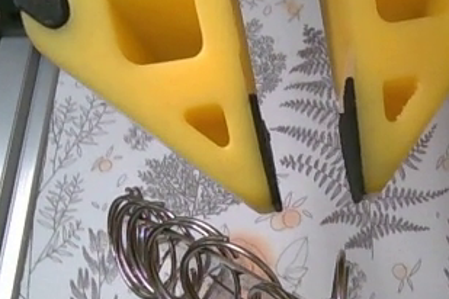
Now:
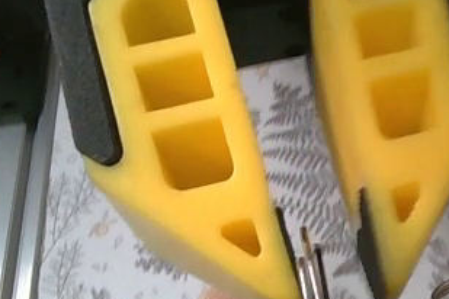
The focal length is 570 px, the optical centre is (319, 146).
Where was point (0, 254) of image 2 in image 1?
out of view
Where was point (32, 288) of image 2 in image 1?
[28, 217]
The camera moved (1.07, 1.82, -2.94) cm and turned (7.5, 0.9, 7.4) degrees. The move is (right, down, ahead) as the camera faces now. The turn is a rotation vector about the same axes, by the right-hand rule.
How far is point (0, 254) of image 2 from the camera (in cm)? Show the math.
In image 1: out of view, so can't triangulate
Depth by eye: about 34.8 cm
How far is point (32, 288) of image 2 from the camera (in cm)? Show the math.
In image 1: (28, 217)
Lens distortion: small
Corrected for the turn = (28, 217) rotated by (-7.5, -0.9, -7.4) degrees = (25, 335)
Parallax in y = 335 - 288 = 47 px
Pixels from centre = 335 - 146 = 189 px
Depth = (focal length * move down - pixels from centre * move ahead) / parallax = (570 * 1.82 - 189 * (-2.94)) / 47 = (1037.4 - (-555.66)) / 47 = 1593.06 / 47 = 33.9 cm
